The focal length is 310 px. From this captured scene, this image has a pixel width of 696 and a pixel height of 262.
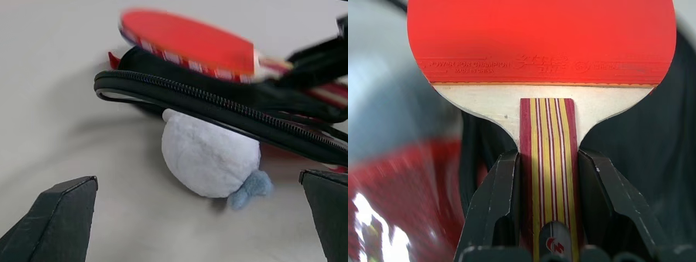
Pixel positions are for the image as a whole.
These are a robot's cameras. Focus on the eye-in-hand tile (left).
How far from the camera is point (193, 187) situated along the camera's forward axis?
0.670 feet

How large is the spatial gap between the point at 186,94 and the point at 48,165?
0.485 feet

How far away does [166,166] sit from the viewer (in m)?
0.237

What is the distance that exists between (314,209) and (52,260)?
7.8 cm

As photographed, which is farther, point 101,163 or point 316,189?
point 101,163

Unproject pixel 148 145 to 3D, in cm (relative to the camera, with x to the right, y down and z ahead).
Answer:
(-2.0, 1.2, 24.7)

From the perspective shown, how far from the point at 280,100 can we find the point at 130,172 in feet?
0.465

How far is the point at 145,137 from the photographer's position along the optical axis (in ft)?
0.831

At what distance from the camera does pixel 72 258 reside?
2.96 inches

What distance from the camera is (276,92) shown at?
0.264 m

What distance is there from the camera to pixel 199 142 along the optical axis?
0.194 meters

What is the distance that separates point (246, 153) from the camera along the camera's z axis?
0.190 metres

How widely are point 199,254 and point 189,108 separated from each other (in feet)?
0.340

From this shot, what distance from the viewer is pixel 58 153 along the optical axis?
245 millimetres

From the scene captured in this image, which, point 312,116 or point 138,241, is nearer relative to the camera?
point 138,241

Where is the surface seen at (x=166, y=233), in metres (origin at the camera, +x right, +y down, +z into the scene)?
(-0.005, 0.068, 0.200)

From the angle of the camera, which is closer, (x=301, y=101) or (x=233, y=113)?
(x=233, y=113)
